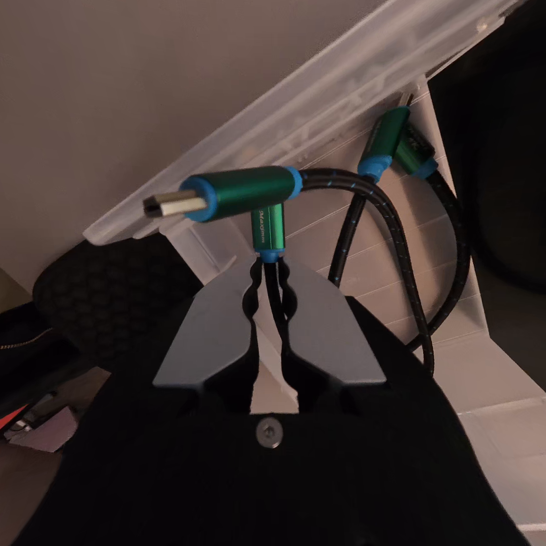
Query: Estimate the real-world distance between point (x=471, y=186) and point (x=454, y=300).
(A) 1.5 inches (B) 0.7 inches (C) 3.2 inches
Result: C
Query: how about point (x=189, y=135), is it farther than 3 inches from the camera
(A) No (B) Yes
Result: B
Query: Quick sanity check: point (x=542, y=287) more than 3 inches out from the camera?
(A) Yes (B) No
Result: A
Query: camera distance: point (x=245, y=383) less than point (x=454, y=300)?
(A) No (B) Yes
Result: B
Query: What's the z-distance of point (x=471, y=186) from the camera?
(A) 4.7 inches (B) 2.7 inches (C) 1.6 inches
Result: A
Query: Could you estimate how far point (x=466, y=218) is from the camera?
(A) 5.4 inches (B) 11.1 inches (C) 23.0 inches
Result: A
Query: Depth estimate for point (x=24, y=42), please.
(A) 5.1 inches (B) 10.6 inches
Result: A
